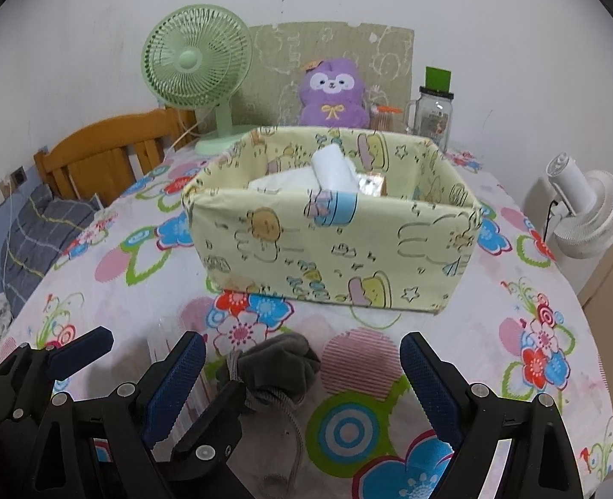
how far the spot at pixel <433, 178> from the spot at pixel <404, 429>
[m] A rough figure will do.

0.20 m

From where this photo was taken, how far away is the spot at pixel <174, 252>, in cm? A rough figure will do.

26 cm

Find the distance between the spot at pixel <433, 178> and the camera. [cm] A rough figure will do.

21 cm

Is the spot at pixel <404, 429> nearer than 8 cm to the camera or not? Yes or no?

no

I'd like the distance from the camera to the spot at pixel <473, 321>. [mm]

183 mm

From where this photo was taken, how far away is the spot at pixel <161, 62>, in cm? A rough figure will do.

33 cm

